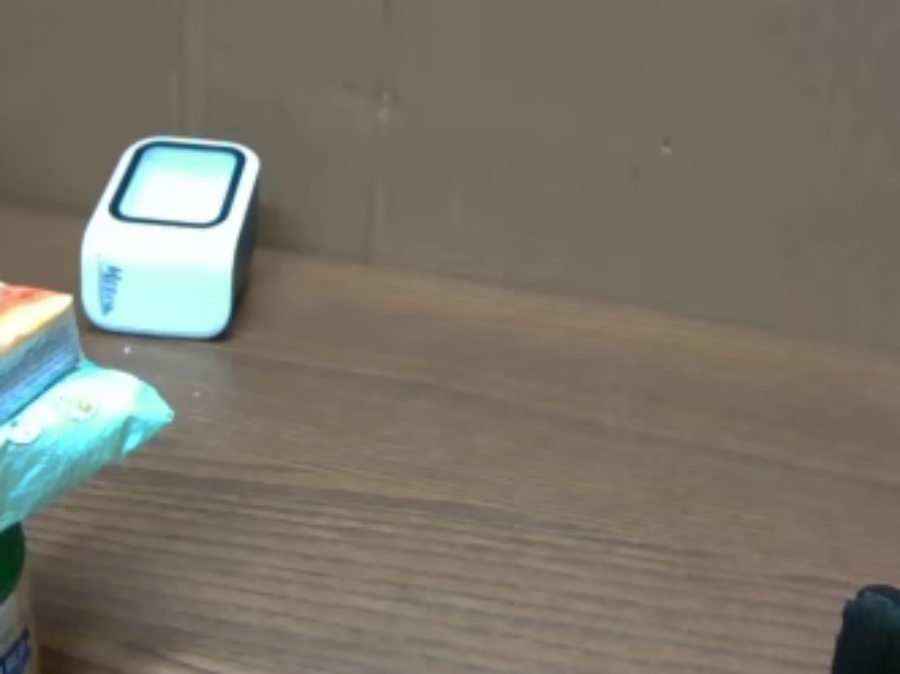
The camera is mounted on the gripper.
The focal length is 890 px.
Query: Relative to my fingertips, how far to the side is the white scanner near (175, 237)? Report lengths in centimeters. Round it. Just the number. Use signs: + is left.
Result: 14
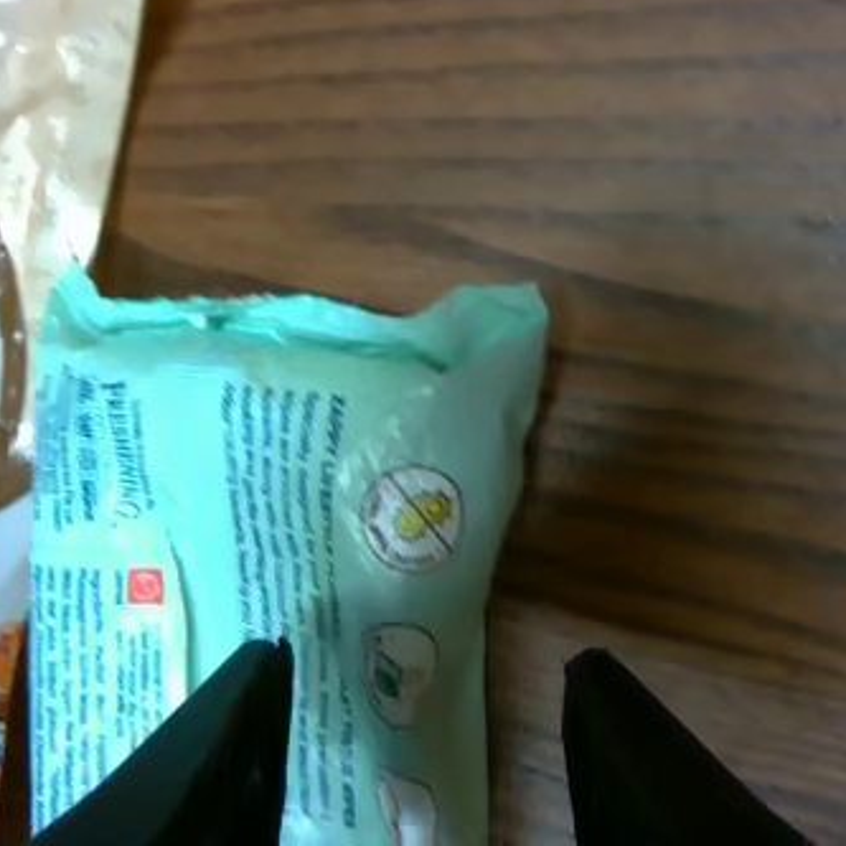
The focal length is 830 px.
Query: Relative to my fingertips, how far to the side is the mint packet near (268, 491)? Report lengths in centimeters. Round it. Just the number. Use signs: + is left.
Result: 2
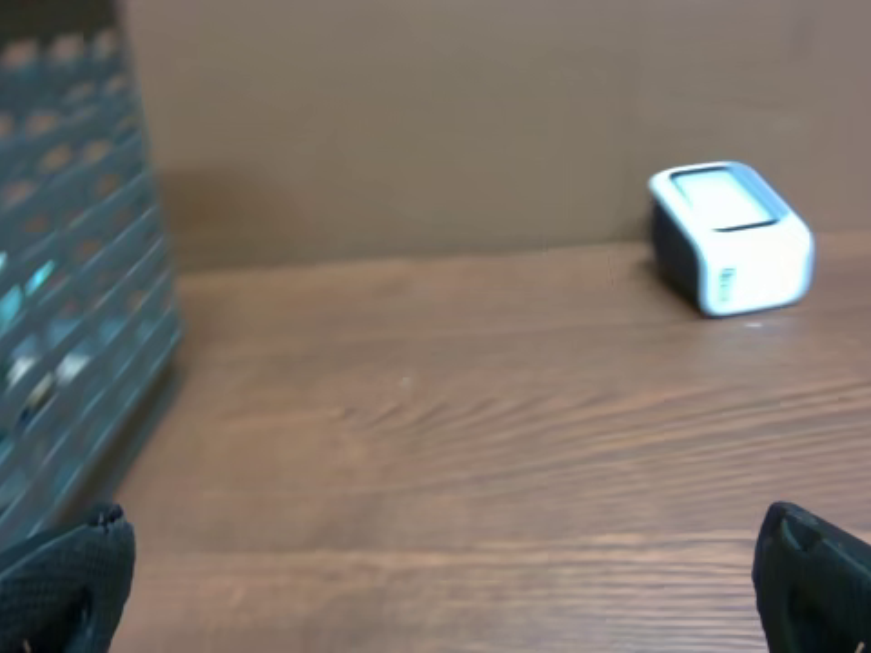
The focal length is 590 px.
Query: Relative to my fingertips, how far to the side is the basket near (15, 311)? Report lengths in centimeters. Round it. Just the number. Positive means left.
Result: 18
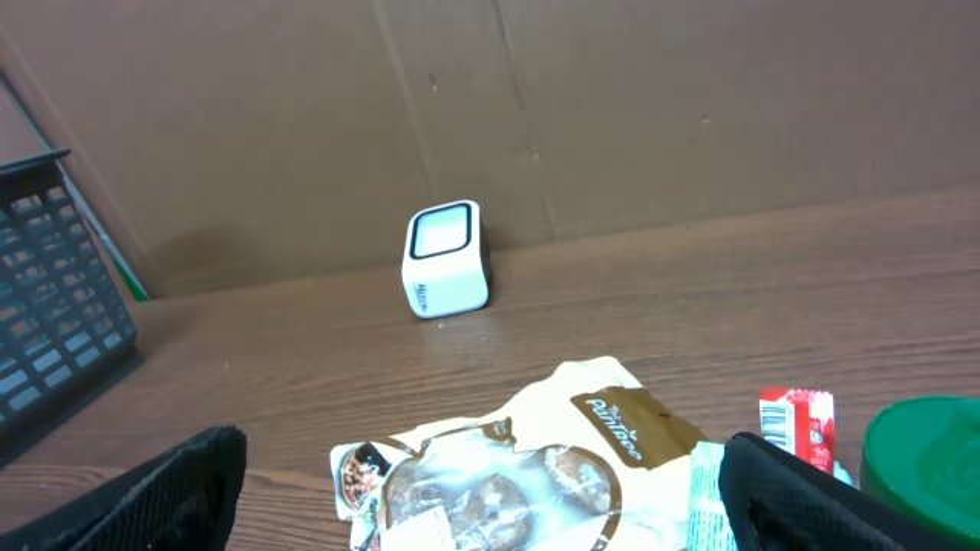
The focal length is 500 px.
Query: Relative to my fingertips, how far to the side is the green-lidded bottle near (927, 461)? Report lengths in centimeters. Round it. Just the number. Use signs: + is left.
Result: -15
